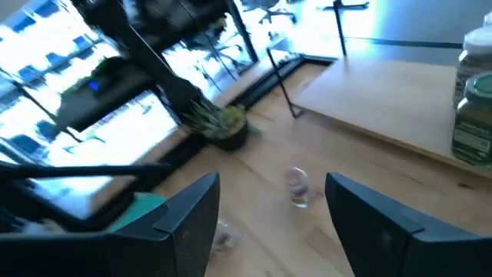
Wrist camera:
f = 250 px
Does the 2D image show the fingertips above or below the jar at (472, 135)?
Below.
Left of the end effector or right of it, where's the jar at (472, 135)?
Right.
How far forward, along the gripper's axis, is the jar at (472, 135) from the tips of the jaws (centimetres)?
17.0 centimeters.
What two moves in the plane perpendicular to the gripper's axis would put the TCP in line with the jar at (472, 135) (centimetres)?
24.2 centimeters right; 3.9 centimeters down.
